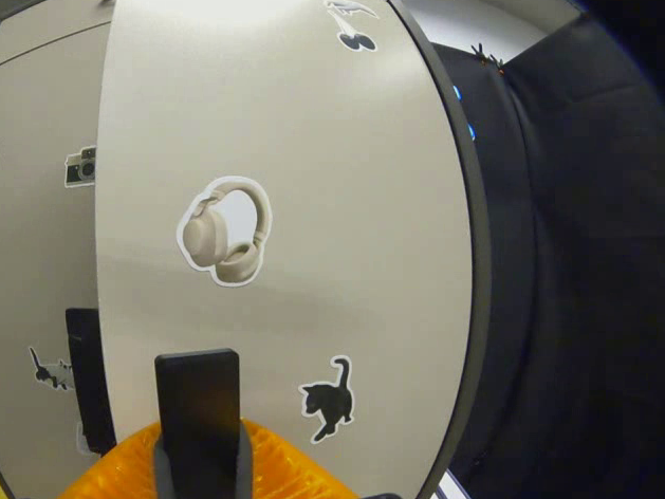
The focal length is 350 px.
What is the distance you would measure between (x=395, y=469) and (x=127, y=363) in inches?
9.24

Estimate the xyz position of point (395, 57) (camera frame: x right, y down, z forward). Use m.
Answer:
(0.067, -0.167, 0.230)

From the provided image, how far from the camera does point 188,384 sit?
0.304 ft

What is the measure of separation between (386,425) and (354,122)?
224 mm

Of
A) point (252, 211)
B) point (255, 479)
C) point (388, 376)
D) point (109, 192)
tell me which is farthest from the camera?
point (388, 376)

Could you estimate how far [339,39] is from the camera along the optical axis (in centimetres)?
20.3

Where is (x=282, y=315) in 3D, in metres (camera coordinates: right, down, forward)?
(-0.023, 0.035, 0.157)

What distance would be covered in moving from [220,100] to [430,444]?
313 mm

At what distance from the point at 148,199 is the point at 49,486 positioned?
0.427 m

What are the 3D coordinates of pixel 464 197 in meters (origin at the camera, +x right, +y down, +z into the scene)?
(0.103, -0.044, 0.243)

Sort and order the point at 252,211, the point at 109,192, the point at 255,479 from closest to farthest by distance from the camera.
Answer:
the point at 255,479 → the point at 109,192 → the point at 252,211

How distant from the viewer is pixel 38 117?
20.9 centimetres

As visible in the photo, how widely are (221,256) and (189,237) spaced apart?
0.017 m

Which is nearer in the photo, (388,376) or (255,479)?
(255,479)

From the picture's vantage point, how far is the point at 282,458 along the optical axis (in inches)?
3.74

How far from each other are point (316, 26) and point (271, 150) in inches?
4.97

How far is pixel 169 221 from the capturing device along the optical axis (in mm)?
131

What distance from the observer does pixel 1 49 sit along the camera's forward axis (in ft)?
0.658

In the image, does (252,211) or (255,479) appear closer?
(255,479)

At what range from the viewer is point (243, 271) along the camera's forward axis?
14.8 cm

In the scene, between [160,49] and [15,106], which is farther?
[15,106]

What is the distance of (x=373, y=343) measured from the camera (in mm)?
193

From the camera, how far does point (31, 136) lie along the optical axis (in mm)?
207
